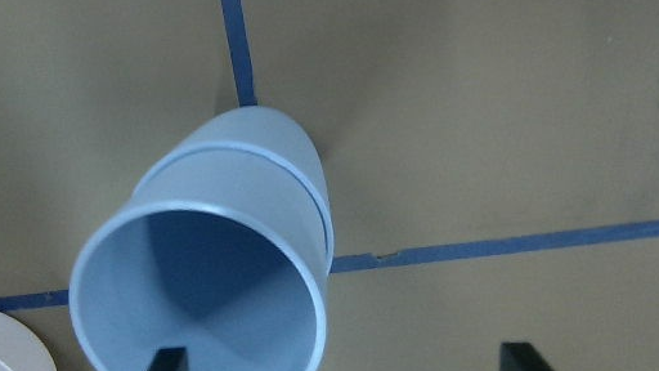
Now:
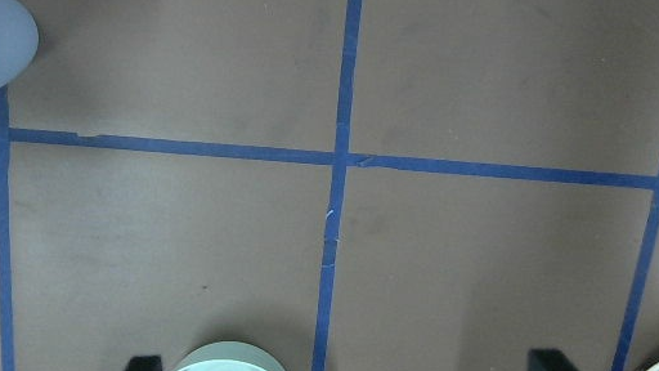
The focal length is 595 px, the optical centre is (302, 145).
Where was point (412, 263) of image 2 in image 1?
out of view
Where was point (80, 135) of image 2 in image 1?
[377, 255]
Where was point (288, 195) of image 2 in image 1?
[658, 276]
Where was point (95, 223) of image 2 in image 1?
[406, 353]
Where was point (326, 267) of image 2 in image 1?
out of view
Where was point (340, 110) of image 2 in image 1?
out of view
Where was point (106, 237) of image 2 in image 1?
[421, 367]
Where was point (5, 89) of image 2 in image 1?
hidden
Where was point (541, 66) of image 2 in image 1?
out of view
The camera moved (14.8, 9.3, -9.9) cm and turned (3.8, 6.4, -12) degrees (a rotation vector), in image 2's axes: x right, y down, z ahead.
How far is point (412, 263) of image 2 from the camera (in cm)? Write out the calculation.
Match in image 1: out of view, so can't triangulate
Depth ~ 45.0 cm
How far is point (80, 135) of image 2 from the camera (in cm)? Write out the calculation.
Match in image 1: (377, 255)
Lens distortion: small
Without the rotation = (377, 255) rotated by (-3.8, -6.4, 12) degrees = (282, 302)
Shift in x = 282 - 80 = 202 px
Pixels from centre = 282 - 302 = -20 px
Depth = (focal length * move right - pixels from centre * move ahead) / shift = (595 * 14.8 - (-20) * (-9.9)) / 202 = (8806 - 198) / 202 = 8608 / 202 = 42.6 cm
